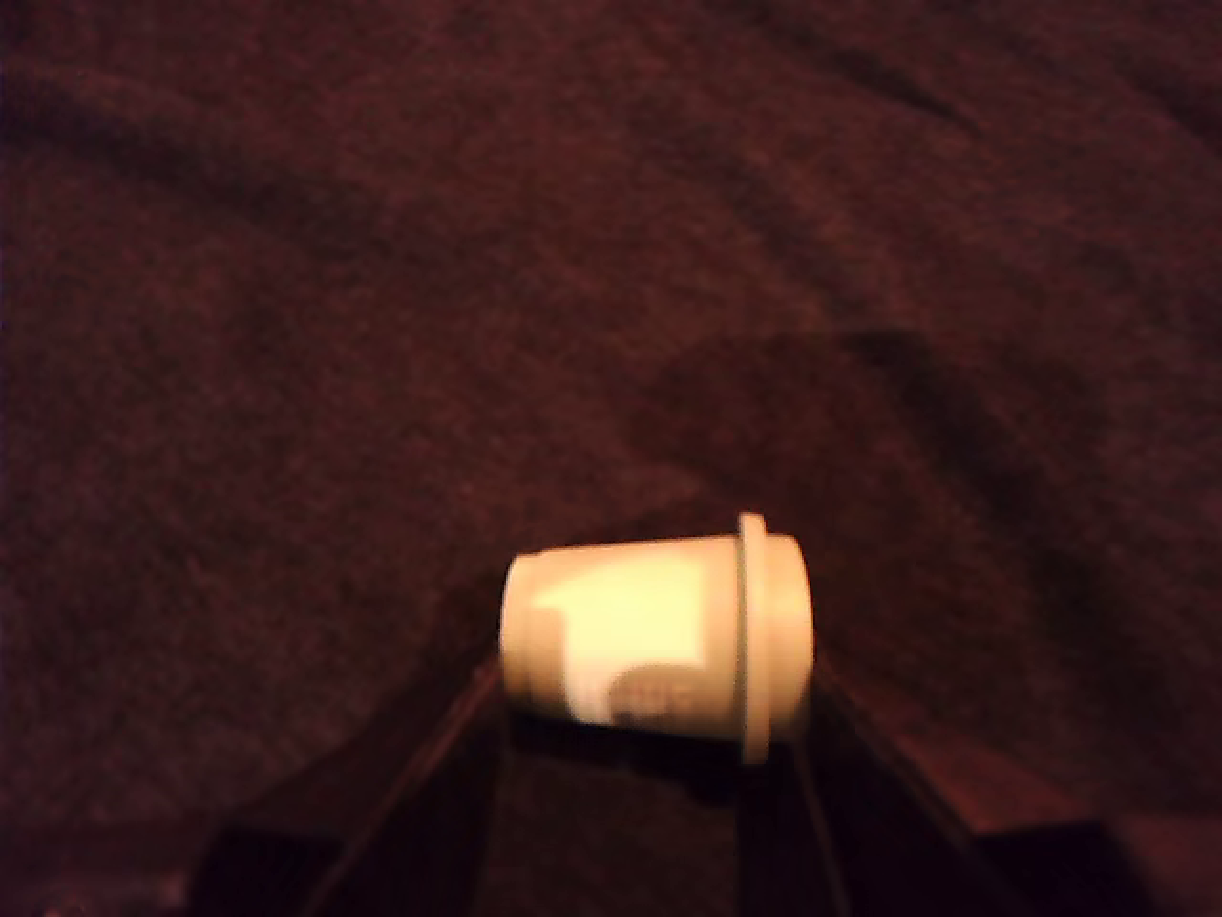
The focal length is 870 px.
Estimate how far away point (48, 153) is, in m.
0.213
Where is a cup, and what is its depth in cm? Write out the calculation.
Pixel: (680, 635)
Edge pixels: (501, 639), (814, 639)
Size in the image = 814 − 501 = 313 px
True size ≈ 4.5 cm
Distance = focal length × true size ÷ size in the image = 870 × 4.5 ÷ 313 = 12.5 cm
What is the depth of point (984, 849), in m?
0.069
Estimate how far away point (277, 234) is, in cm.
20.5
